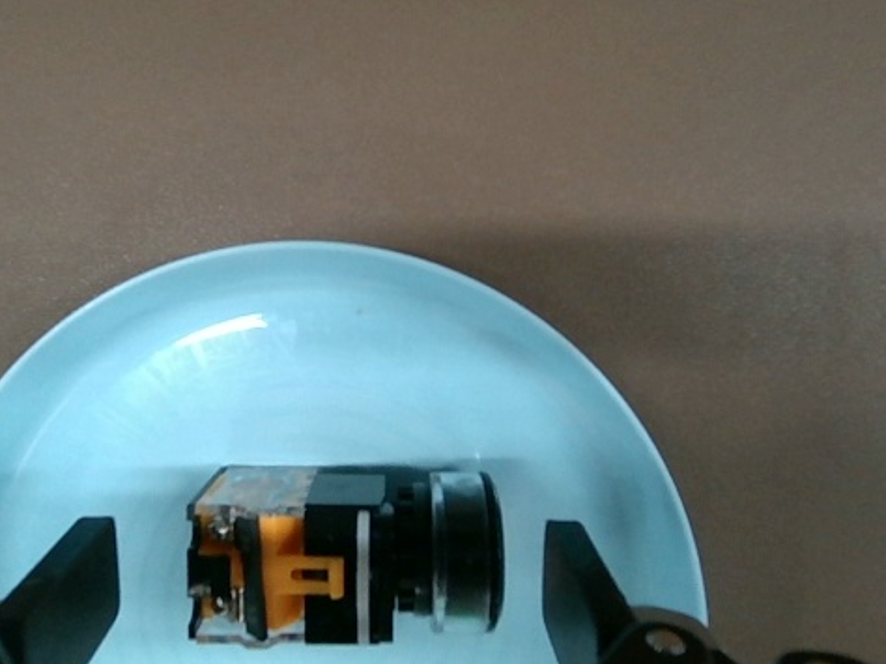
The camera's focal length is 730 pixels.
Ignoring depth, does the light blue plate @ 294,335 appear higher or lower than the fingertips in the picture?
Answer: higher
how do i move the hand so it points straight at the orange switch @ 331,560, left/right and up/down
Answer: 0.0 inches right, 0.3 inches up
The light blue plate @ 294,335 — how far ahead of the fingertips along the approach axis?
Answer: about 0.6 inches
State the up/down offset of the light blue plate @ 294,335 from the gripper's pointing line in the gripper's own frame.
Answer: 1.9 inches up
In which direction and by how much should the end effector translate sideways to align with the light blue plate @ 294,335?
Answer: 0.4 inches left
